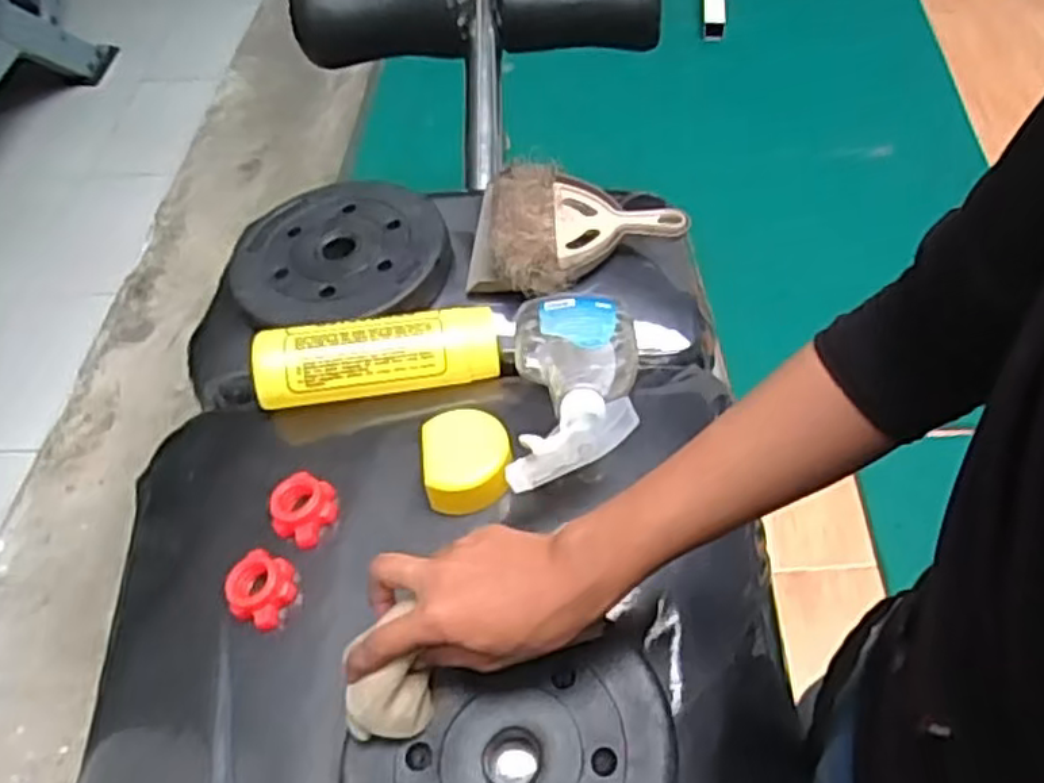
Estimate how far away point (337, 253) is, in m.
0.753
